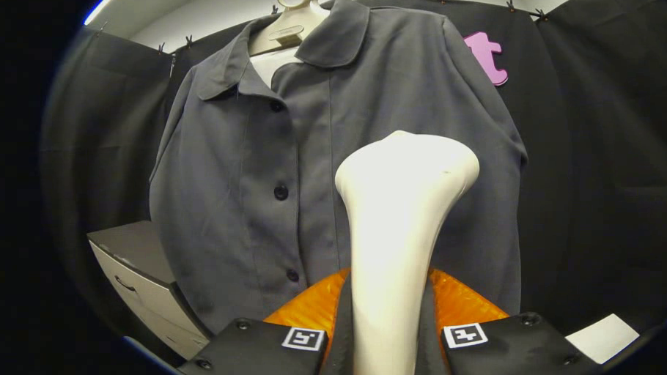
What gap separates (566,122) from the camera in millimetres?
591

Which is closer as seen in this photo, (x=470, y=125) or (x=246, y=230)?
(x=470, y=125)

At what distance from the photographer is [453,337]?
0.06m

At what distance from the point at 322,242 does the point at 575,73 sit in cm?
114.3

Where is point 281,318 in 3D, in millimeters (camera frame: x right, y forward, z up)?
(-26, 87, -64)

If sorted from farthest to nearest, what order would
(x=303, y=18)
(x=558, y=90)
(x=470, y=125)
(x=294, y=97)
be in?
(x=558, y=90) > (x=303, y=18) > (x=294, y=97) > (x=470, y=125)

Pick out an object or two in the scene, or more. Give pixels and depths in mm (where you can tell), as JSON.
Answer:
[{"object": "garment steamer", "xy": [399, 225], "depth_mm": 112}, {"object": "pale hanger", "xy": [292, 24]}, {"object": "low cabinet", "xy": [138, 277]}, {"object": "grey buttoned shirt", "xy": [263, 189], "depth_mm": 234}]

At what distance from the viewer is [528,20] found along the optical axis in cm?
55.9

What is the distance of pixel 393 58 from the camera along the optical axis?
0.20 metres

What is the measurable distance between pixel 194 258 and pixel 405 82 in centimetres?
33.8

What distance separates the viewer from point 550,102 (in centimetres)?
60.3

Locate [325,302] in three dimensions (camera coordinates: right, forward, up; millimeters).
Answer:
(-7, 102, -62)

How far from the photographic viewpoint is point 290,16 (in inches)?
10.25

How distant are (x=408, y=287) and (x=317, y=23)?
33.0 cm

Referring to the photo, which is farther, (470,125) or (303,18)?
(303,18)

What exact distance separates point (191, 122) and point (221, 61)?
0.333ft

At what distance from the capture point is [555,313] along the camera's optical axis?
529 mm

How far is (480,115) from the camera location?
0.529 ft
